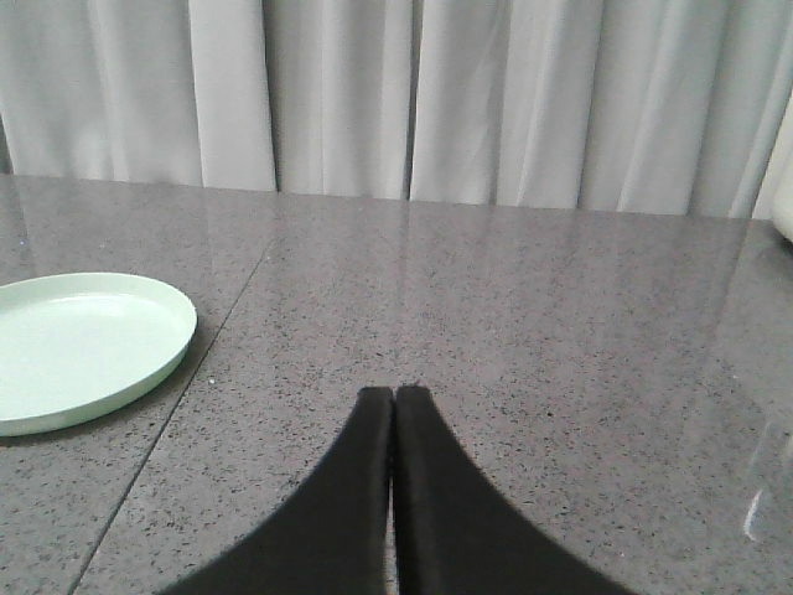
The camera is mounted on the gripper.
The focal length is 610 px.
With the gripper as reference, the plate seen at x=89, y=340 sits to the left.
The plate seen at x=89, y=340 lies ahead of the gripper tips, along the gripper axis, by 0.29m.
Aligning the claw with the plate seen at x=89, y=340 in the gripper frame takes 0.21m to the left and 0.13m down.
